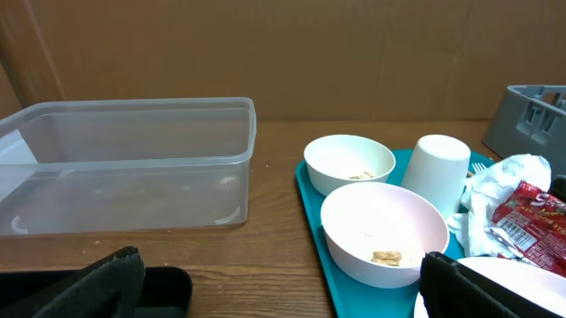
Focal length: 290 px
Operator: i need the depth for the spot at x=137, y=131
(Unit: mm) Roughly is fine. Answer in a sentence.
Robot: The spot at x=137, y=131 appears at a camera distance of 436mm.
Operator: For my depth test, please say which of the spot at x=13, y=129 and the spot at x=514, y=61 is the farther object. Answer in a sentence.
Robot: Between the spot at x=13, y=129 and the spot at x=514, y=61, the greater distance from the camera belongs to the spot at x=514, y=61.
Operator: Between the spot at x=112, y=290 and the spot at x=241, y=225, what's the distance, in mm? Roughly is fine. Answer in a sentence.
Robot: The estimated distance from the spot at x=241, y=225 to the spot at x=112, y=290 is 272mm.
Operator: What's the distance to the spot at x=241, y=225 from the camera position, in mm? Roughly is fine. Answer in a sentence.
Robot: From the viewpoint of this photo, the spot at x=241, y=225 is 347mm away.
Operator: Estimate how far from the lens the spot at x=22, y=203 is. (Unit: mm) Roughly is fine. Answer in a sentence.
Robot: From the lens, the spot at x=22, y=203 is about 302mm away.
